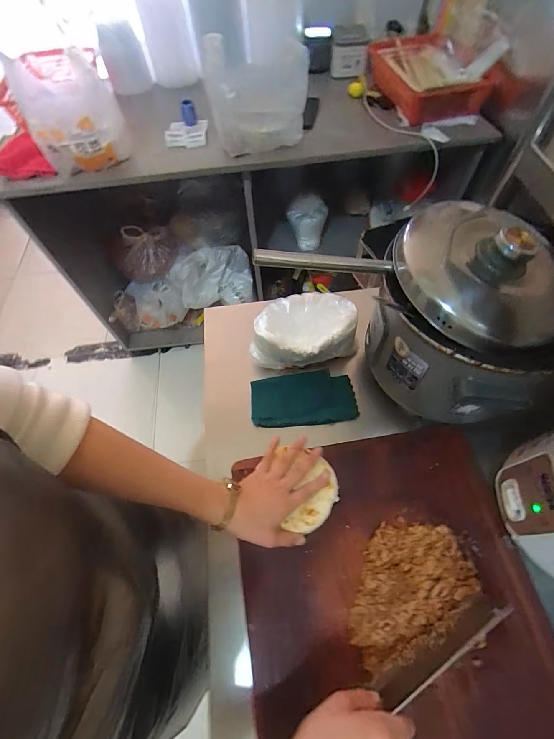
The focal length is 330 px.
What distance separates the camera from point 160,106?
931mm

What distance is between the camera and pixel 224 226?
1.23m

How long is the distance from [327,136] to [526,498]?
91.1cm

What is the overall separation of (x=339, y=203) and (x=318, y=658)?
1.26m

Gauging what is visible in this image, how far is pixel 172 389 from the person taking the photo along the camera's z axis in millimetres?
1677

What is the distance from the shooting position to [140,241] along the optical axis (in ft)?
4.24

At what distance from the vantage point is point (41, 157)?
829 millimetres

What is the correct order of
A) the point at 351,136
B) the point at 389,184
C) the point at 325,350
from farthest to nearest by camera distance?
the point at 389,184 → the point at 351,136 → the point at 325,350

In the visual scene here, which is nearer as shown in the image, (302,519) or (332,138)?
(302,519)

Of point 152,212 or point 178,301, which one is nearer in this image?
point 152,212

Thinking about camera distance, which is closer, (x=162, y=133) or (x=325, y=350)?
(x=325, y=350)

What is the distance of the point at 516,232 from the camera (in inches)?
15.10

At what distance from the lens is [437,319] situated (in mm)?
377

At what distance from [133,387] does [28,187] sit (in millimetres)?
976

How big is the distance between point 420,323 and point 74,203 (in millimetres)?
1402

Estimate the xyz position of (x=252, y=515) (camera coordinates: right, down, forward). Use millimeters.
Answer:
(-31, 186, 421)

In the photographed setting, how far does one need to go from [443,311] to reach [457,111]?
0.82m

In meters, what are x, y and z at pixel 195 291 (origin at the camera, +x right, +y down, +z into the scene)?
(-0.322, -0.309, 1.310)

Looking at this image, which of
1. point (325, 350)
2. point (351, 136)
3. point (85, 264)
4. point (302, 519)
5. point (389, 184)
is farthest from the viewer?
point (85, 264)

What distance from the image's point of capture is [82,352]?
1552mm

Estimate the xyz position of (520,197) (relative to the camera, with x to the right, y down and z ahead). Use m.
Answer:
(0.384, -0.270, 0.521)

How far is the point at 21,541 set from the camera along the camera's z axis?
0.703ft

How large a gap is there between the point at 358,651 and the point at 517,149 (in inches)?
28.28
